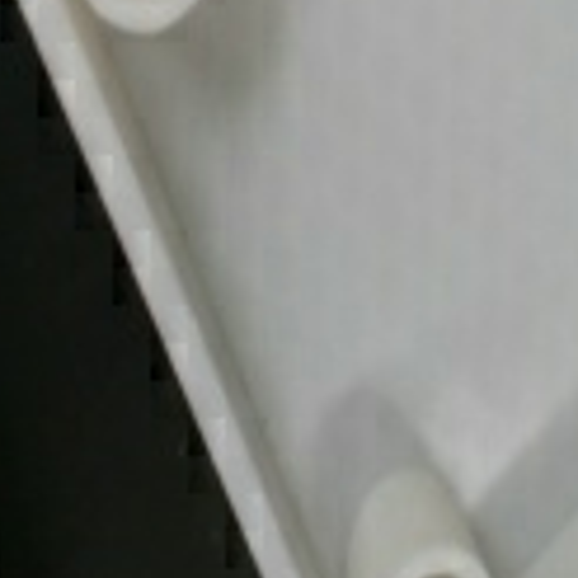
### What is the depth value of the surface at (199, 251) (cm)? A rough figure will do.
17

### Estimate the distance from the camera to the surface at (448, 35). Answer in cm. A rough figure will do.
17

### How far does the surface at (448, 35) sit from the surface at (542, 72) (cm)? A rough figure will do.
2

### Find the real distance, not the image one, between the surface at (495, 439) and the surface at (453, 2). Answer in cm. A rough figure will do.
6

